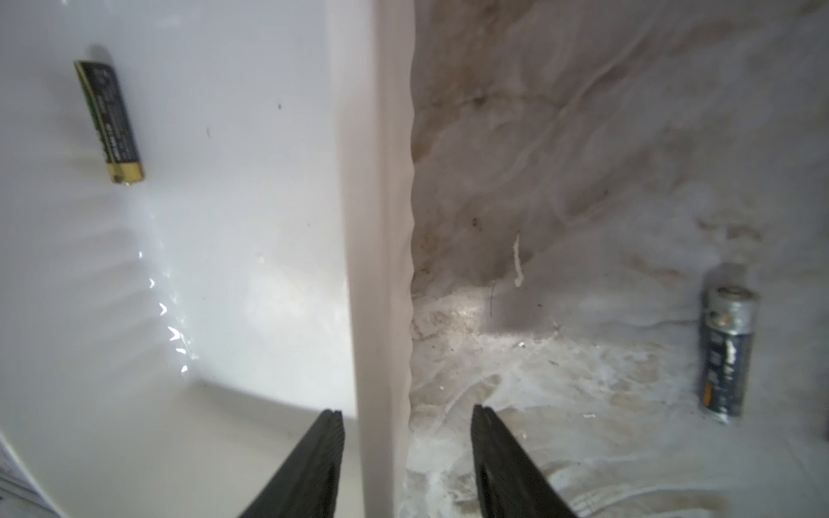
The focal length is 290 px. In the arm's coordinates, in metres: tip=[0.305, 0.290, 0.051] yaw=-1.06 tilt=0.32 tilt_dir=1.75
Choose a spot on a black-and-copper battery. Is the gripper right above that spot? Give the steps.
Black-and-copper battery: at (732, 303)
Where the gripper would land: (433, 357)
Offset right in the image ≈ 0.086 m
Offset up in the image ≈ 0.041 m
Image right, in the arm's axes = (cos(yaw), sin(yaw)) = (cos(-1.06), sin(-1.06)) = (0.489, -0.872)
Image up, in the arm's axes = (-sin(yaw), cos(yaw)) = (0.872, 0.489)
Move = offset right · image right + offset up · image up = 0.086 · (0.489, -0.872) + 0.041 · (0.872, 0.489) = (0.078, -0.055) m
New position = tip + move = (0.305, 0.290) + (0.078, -0.055) = (0.383, 0.235) m
Distance to move = √(0.078² + (-0.055)²) = 0.095 m
Lined up (within 0.02 m)? 0.095 ≥ 0.02, so no
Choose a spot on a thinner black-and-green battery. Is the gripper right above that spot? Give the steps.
Thinner black-and-green battery: at (96, 74)
Where the gripper would land: (433, 357)
Offset right in the image ≈ -0.132 m
Offset up in the image ≈ 0.102 m
Image right, in the arm's axes = (cos(yaw), sin(yaw)) = (cos(-1.06), sin(-1.06)) = (0.489, -0.872)
Image up, in the arm's axes = (-sin(yaw), cos(yaw)) = (0.872, 0.489)
Move = offset right · image right + offset up · image up = -0.132 · (0.489, -0.872) + 0.102 · (0.872, 0.489) = (0.024, 0.165) m
New position = tip + move = (0.305, 0.290) + (0.024, 0.165) = (0.329, 0.455) m
Distance to move = √(0.024² + 0.165²) = 0.167 m
Lined up (within 0.02 m)? 0.167 ≥ 0.02, so no
